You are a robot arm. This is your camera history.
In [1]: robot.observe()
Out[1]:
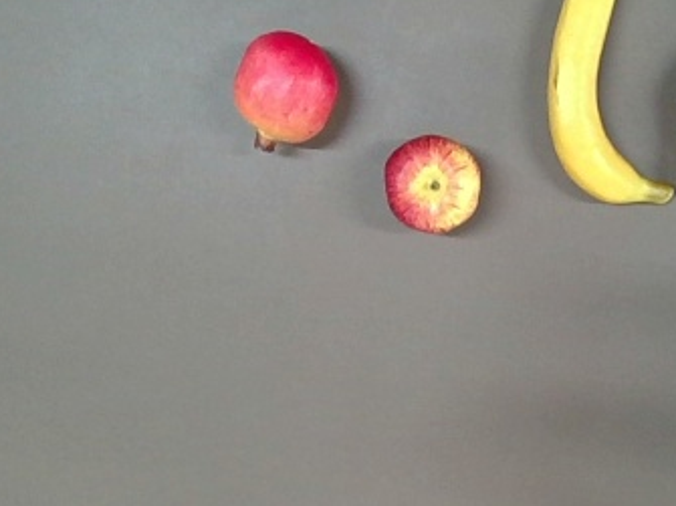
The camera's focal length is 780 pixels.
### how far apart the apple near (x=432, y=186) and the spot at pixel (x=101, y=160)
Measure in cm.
28.7 cm.

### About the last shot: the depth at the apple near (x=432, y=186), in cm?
57.2 cm.

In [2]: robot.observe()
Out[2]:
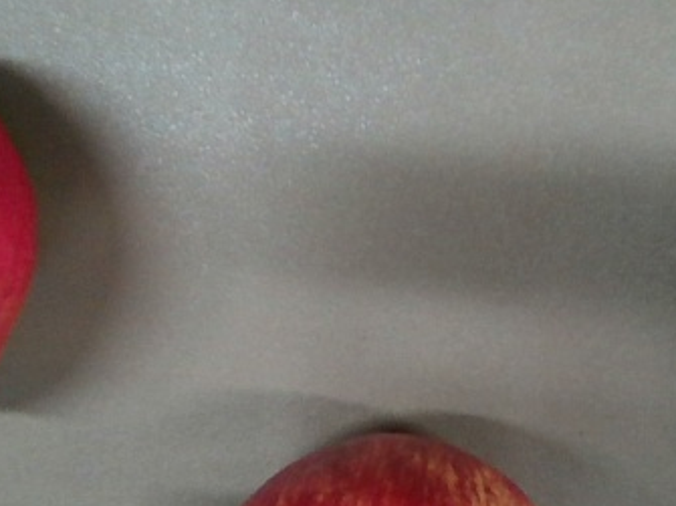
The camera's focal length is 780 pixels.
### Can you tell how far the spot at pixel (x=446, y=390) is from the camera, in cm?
17.9 cm.

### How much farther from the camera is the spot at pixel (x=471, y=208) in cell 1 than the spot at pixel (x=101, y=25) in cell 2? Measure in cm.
39.6 cm.

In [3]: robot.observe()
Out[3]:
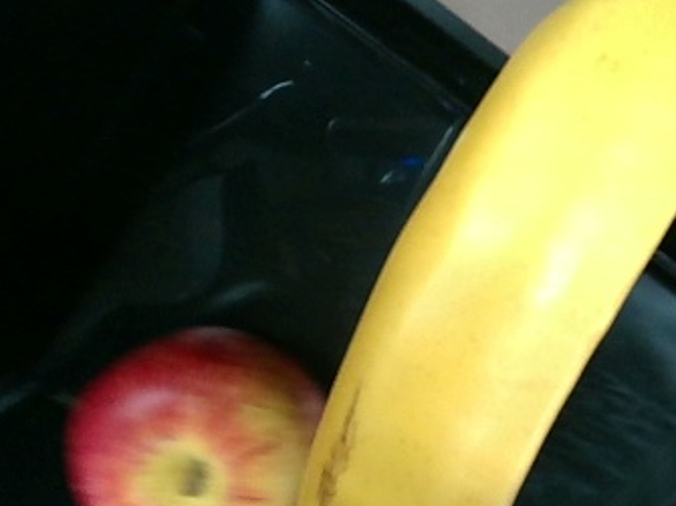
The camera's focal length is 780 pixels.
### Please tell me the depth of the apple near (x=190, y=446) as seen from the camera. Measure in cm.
21.2 cm.

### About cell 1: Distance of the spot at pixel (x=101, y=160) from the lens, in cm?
68.4 cm.

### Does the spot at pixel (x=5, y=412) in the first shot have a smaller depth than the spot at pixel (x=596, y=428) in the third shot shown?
No.

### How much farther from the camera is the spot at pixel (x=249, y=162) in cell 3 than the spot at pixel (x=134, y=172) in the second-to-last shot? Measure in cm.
8.6 cm.

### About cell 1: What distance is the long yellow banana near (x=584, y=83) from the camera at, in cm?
56.7 cm.

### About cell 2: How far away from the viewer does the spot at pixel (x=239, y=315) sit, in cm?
18.3 cm.

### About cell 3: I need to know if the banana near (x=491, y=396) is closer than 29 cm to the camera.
Yes.

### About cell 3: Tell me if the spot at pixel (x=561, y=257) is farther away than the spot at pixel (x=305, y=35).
No.

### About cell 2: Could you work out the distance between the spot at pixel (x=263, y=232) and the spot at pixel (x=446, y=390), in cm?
5.5 cm.

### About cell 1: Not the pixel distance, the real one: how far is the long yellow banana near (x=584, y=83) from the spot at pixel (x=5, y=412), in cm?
56.8 cm.

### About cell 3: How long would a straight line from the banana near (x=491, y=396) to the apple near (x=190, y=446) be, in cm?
11.9 cm.

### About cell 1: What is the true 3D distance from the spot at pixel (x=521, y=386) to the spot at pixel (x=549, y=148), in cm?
19.6 cm.

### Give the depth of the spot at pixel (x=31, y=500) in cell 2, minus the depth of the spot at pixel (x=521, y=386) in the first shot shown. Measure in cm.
-43.9 cm.

